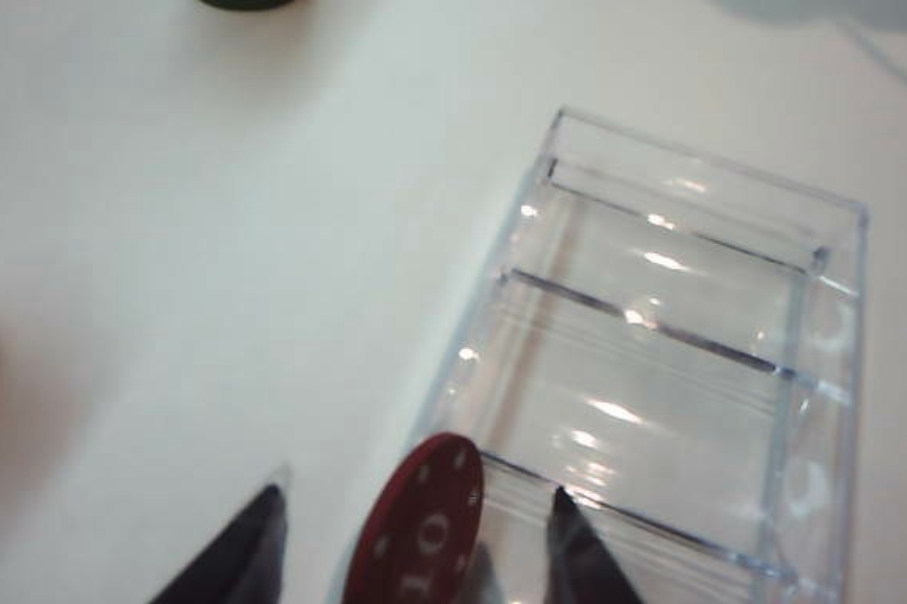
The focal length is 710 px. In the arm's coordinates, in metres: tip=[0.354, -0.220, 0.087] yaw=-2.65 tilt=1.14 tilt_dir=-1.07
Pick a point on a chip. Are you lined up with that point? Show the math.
Chip: at (424, 535)
Where the gripper would land, going straight down: (423, 547)
Gap right in the picture ≈ -0.001 m
Gap up in the picture ≈ 0.003 m
Picture right, in the arm's axes = (cos(yaw), sin(yaw)) = (cos(-2.65), sin(-2.65)) = (-0.882, -0.472)
Picture up, in the arm's axes = (-sin(yaw), cos(yaw)) = (0.472, -0.882)
Move = gap right × picture right + gap up × picture up = -0.001 × (-0.882, -0.472) + 0.003 × (0.472, -0.882) = (0.002, -0.002) m
Target = tip + move = (0.354, -0.220) + (0.002, -0.002) = (0.356, -0.222) m
Length of the move = √(0.002² + (-0.002)²) = 0.003 m
Lined up (within 0.02 m)? 0.003 < 0.02, so yes
